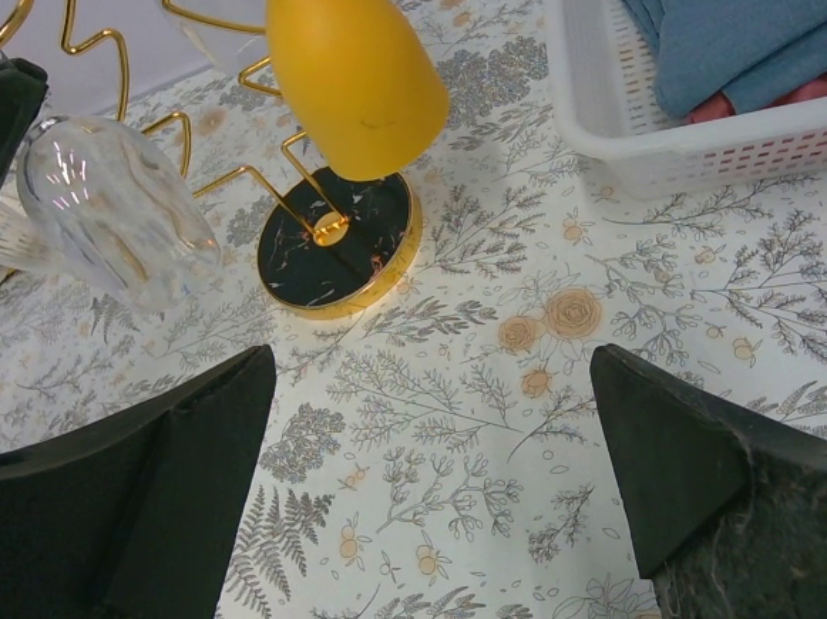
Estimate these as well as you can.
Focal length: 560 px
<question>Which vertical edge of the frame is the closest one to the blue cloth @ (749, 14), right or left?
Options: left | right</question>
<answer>right</answer>
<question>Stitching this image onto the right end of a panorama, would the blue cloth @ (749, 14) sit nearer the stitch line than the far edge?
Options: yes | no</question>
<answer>no</answer>
